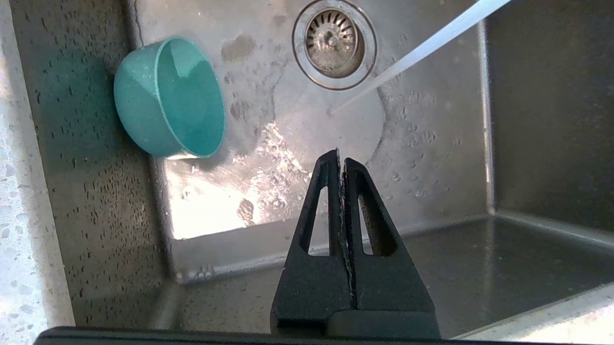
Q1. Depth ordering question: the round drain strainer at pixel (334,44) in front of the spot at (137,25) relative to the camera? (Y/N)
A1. N

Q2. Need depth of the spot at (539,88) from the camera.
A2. 34.3 centimeters

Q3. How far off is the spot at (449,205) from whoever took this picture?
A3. 39.0 centimeters

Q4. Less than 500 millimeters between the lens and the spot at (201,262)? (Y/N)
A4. Y

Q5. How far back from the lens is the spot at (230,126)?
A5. 32.1 centimeters

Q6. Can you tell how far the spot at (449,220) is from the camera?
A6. 39.1 centimeters

